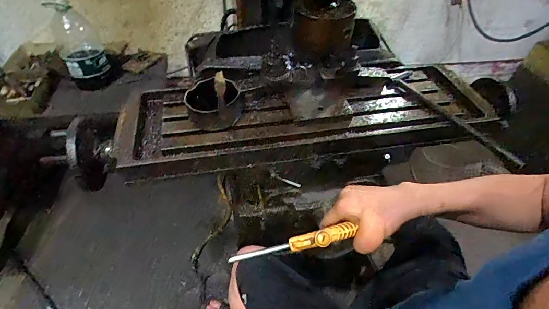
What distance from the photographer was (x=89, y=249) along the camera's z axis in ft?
4.270

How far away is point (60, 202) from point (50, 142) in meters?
0.281

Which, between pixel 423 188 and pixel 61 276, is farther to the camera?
pixel 61 276

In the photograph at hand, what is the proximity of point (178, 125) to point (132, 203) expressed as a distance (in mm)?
819

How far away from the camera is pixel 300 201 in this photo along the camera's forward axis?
0.729 meters

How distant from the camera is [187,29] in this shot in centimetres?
167.5

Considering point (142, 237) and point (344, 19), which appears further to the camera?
point (142, 237)

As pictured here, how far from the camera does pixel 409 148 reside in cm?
70.8

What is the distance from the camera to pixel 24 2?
1.499m

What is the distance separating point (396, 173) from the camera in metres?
0.764

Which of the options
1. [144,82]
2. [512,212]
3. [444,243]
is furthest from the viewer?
[144,82]

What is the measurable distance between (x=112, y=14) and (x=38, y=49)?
0.388 metres

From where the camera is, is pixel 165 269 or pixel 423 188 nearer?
pixel 423 188

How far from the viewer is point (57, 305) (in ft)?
3.874

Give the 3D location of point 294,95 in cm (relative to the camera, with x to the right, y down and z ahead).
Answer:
(4.5, -13.1, 69.6)

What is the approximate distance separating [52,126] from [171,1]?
81.0 centimetres

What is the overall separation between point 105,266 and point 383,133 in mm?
1235

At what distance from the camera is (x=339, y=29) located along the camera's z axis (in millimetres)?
653

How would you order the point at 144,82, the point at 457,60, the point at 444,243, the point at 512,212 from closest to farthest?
the point at 512,212, the point at 444,243, the point at 144,82, the point at 457,60

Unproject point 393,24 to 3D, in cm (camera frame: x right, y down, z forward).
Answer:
(75.4, -82.3, 196.9)

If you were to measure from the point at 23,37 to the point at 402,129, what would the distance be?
6.289 feet

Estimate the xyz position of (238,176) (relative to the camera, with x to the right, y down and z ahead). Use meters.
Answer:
(-0.086, 0.054, 0.752)

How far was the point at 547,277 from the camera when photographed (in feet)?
0.673
